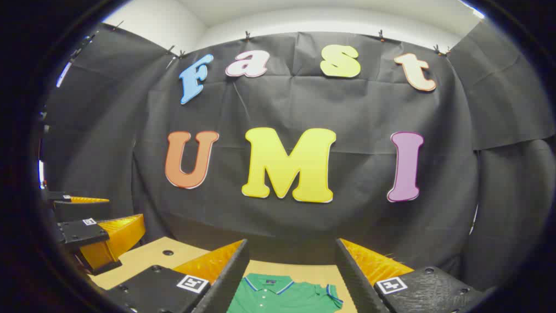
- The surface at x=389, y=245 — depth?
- 55.3 cm
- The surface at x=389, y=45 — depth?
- 68.2 cm
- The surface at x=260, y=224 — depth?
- 62.9 cm
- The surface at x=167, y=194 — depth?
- 70.8 cm
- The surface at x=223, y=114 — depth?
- 76.6 cm
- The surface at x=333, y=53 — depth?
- 73.8 cm
